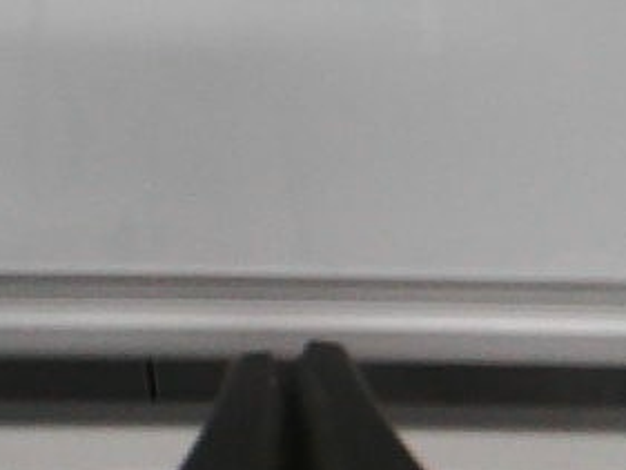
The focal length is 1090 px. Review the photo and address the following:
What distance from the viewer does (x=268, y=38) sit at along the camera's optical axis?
18.8 cm

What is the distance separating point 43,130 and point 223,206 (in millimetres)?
37

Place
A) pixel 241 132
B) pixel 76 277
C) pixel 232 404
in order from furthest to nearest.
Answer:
pixel 76 277 → pixel 241 132 → pixel 232 404

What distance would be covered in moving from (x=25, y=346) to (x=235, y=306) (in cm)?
4.4

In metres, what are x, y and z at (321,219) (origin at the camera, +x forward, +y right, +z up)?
(0.215, 0.002, 0.003)

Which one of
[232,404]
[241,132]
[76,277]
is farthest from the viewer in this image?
[76,277]

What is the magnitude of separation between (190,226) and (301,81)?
3.9 cm

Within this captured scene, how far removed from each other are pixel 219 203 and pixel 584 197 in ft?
0.24

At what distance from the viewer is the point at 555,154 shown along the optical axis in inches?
8.45

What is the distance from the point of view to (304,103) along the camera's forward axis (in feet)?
0.65

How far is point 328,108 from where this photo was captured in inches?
7.81

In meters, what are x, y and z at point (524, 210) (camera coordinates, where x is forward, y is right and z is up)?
(0.222, 0.043, 0.005)

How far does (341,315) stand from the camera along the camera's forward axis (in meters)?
0.23

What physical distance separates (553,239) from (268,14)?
0.268 feet

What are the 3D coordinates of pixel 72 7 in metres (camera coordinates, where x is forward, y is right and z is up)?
(0.181, -0.041, 0.038)

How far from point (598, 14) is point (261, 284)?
8.4 cm

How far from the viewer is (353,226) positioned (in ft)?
0.71

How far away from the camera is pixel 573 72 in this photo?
7.97 inches

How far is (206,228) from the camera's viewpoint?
21.4 cm

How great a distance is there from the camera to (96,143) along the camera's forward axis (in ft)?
0.65

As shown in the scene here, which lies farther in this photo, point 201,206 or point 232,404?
point 201,206

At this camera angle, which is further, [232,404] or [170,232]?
[170,232]

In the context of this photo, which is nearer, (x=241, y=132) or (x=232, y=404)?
(x=232, y=404)
